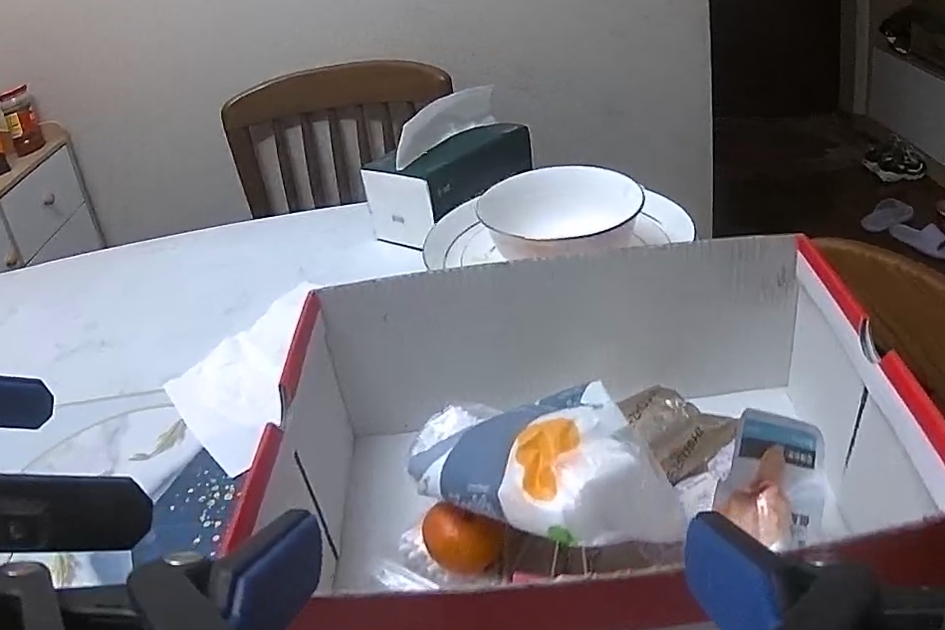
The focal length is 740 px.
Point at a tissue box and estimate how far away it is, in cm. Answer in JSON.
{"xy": [409, 198], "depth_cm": 63.3}
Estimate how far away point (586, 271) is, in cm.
40.1
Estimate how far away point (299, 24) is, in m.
1.233
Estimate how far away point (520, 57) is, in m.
1.305
